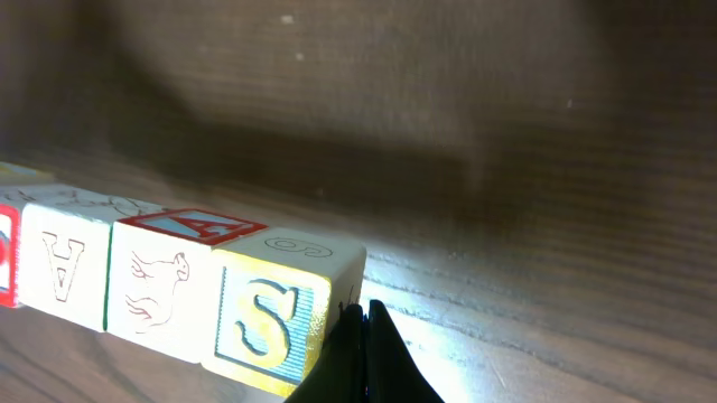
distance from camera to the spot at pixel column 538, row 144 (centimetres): 12.9
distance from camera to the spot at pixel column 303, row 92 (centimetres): 15.4
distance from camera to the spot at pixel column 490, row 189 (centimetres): 13.4
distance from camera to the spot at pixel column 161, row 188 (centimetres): 17.8
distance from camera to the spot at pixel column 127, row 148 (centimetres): 18.3
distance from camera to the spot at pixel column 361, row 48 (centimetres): 14.6
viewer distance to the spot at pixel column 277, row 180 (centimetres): 15.9
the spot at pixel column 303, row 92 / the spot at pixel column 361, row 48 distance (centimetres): 3.0
